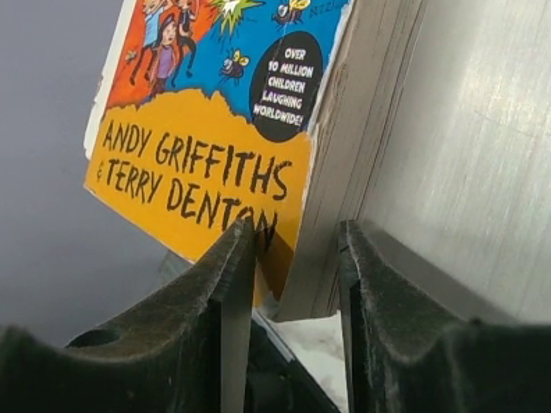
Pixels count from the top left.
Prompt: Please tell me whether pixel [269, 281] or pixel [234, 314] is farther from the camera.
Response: pixel [269, 281]

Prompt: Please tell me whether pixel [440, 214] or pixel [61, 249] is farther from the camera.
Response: pixel [61, 249]

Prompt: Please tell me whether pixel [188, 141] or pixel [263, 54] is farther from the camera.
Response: pixel [188, 141]

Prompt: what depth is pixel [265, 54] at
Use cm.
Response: 15.7

